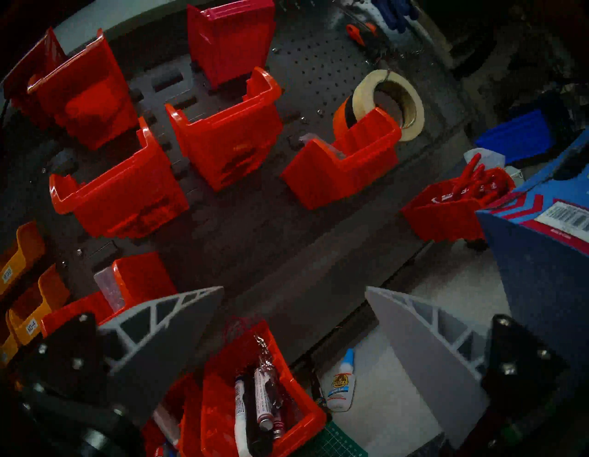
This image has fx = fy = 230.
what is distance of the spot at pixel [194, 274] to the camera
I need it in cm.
32.0 cm
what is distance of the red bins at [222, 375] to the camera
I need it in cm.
27.4 cm
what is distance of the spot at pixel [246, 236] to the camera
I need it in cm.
34.6 cm
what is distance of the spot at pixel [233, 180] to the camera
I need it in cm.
31.9 cm
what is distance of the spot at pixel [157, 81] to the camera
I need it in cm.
32.3 cm
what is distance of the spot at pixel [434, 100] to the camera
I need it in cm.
49.4 cm
